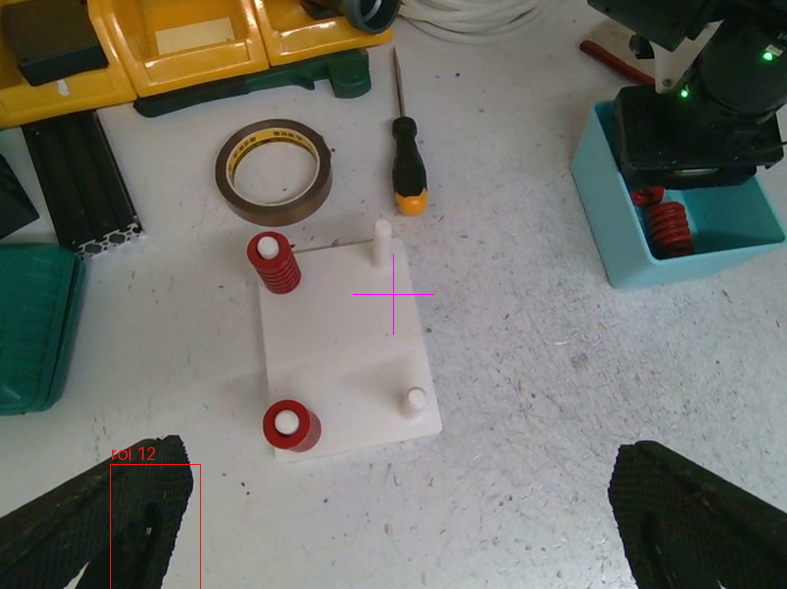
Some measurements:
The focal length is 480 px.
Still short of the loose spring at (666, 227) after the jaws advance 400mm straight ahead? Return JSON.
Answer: {"answer": false}
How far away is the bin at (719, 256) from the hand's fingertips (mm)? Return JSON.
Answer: {"answer_mm": 338}
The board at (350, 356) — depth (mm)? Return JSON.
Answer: {"answer_mm": 361}
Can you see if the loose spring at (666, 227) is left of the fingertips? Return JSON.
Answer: {"answer": false}
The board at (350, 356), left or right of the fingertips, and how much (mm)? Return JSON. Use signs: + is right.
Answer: {"right_mm": -41}
